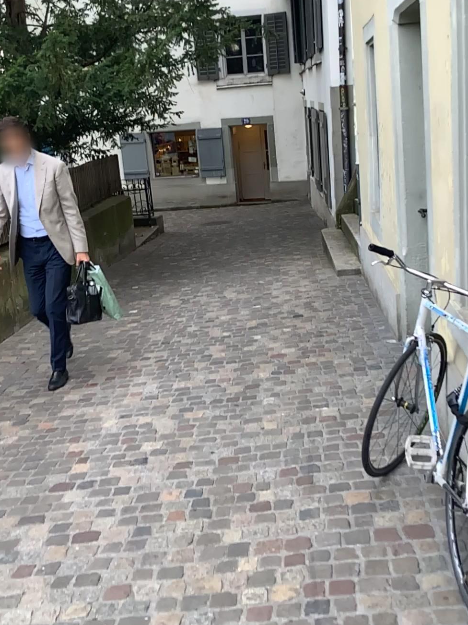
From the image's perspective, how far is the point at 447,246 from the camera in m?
3.31

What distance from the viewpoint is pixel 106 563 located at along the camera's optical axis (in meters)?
2.97

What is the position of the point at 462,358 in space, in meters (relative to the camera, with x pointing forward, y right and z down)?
(3.29, 0.99, 0.20)

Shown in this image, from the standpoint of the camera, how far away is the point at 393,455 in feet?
11.4

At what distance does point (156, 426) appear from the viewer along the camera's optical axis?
14.3 feet

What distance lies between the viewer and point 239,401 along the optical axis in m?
4.57

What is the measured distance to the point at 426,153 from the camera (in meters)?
3.60

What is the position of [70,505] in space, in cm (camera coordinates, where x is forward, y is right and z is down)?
(349, -73, 87)

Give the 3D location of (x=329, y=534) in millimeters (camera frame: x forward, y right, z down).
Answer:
(2923, 363, 843)

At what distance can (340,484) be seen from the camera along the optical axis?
10.9 feet

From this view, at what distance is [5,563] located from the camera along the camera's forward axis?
10.1 feet

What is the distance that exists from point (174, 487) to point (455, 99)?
209 cm

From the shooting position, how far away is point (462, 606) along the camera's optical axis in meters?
2.39
